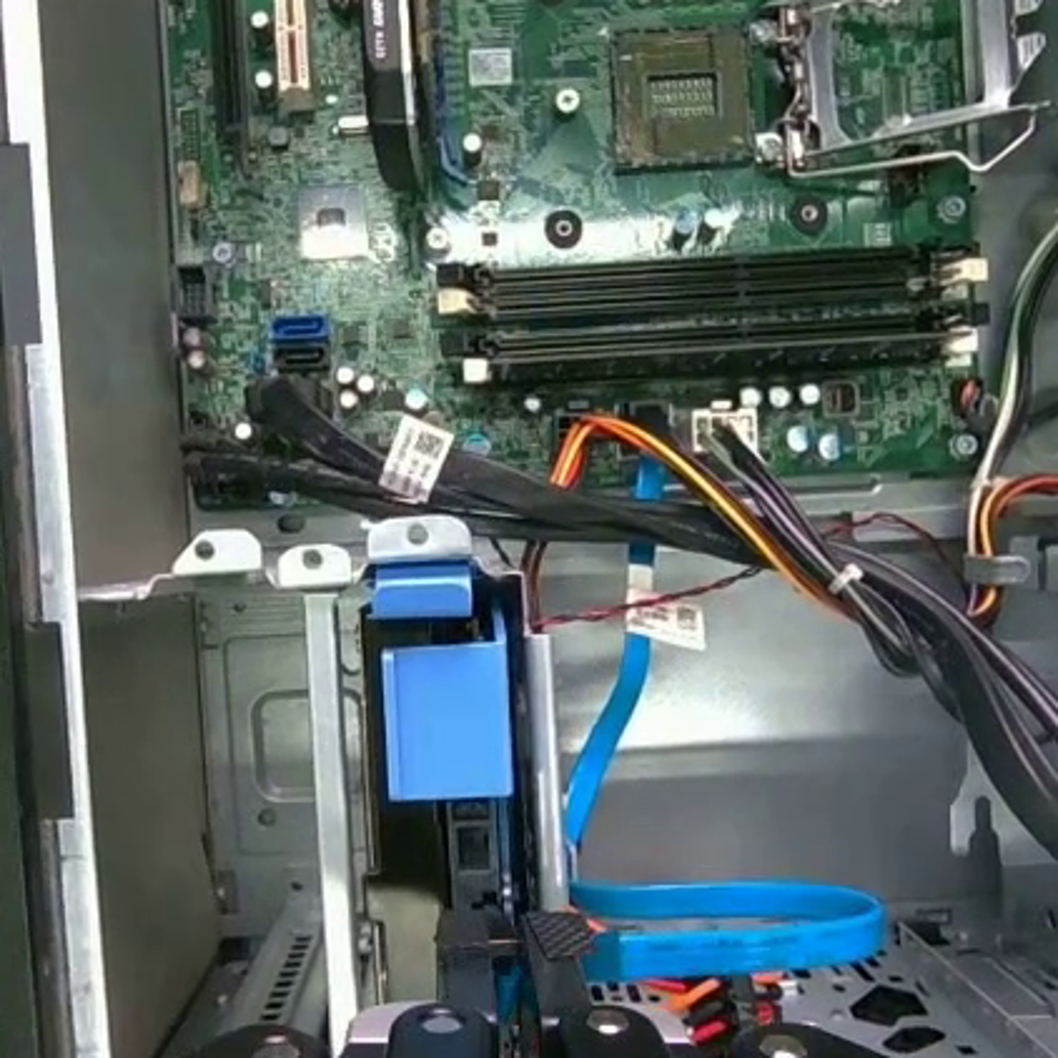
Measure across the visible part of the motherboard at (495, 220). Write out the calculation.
True size ≈ 24.3 cm
Endpoints: (176, 220), (971, 220)
Size in pixels = 971 - 176 = 795 px
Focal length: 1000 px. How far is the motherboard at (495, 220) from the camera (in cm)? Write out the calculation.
Depth = focal length × true size / size in pixels = 1000 × 24.3 / 795 = 30.6 cm
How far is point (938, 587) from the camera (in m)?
0.309
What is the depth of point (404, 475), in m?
0.240
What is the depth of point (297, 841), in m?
0.322
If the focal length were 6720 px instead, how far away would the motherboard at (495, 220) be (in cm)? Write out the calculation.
Depth = focal length × true size / size in pixels = 6720 × 24.3 / 795 = 205.4 cm
